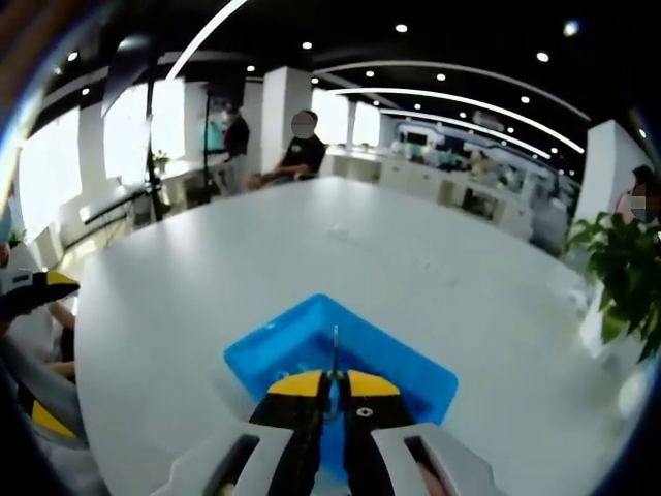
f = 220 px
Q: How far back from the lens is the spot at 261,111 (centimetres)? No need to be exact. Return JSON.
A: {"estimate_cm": 342}
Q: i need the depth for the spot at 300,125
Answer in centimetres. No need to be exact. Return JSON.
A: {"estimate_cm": 178}
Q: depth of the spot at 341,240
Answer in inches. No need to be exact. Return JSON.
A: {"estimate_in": 18}
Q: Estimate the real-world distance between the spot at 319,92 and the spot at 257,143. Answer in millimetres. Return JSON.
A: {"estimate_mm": 1815}
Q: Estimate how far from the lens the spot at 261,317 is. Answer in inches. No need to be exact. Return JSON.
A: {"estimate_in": 11}
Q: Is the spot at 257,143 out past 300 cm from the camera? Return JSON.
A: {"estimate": true}
